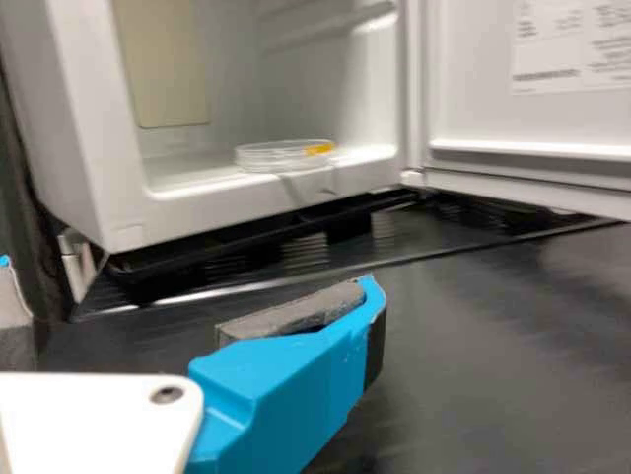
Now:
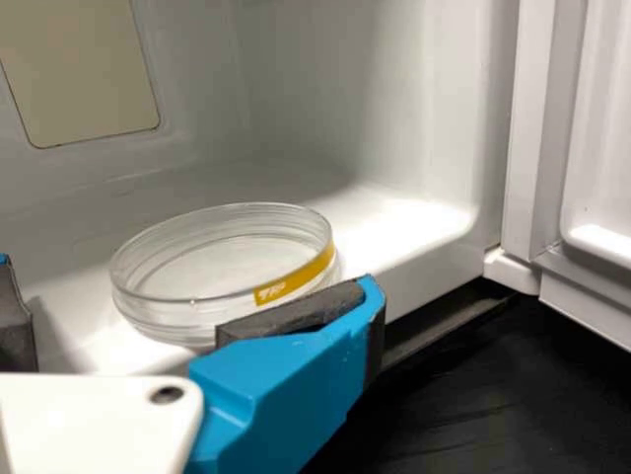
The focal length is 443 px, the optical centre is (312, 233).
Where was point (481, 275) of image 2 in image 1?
[400, 182]
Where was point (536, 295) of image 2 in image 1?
[427, 184]
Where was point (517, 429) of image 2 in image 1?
[414, 233]
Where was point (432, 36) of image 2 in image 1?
[374, 64]
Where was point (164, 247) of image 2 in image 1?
[250, 153]
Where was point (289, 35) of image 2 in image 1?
[297, 68]
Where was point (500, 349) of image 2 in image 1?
[411, 218]
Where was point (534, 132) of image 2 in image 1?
[418, 104]
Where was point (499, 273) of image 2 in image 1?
[409, 180]
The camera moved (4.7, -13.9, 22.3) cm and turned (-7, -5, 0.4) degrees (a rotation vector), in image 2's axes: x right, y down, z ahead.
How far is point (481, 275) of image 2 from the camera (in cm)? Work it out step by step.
Same point in image 1: (400, 182)
Lens distortion: small
Without the rotation = (400, 182) rotated by (7, 5, -0.4) degrees = (443, 124)
Shift in y = 124 - 275 = -151 px
Pixels from centre = 124 - 233 = -109 px
Depth = (focal length * move down - pixels from centre * move ahead) / shift = (443 * (-13.9) - (-109) * 22.3) / (-151) = (-6157.7 - (-2430.7)) / (-151) = -3727 / (-151) = 24.7 cm
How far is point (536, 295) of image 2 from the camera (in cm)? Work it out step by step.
Same point in image 1: (427, 184)
Lens distortion: small
Without the rotation = (427, 184) rotated by (7, 5, -0.4) degrees = (472, 125)
Shift in y = 125 - 295 = -170 px
Pixels from centre = 125 - 233 = -108 px
Depth = (focal length * move down - pixels from centre * move ahead) / shift = (443 * (-13.9) - (-108) * 22.3) / (-170) = (-6157.7 - (-2408.4)) / (-170) = -3749.3 / (-170) = 22.1 cm
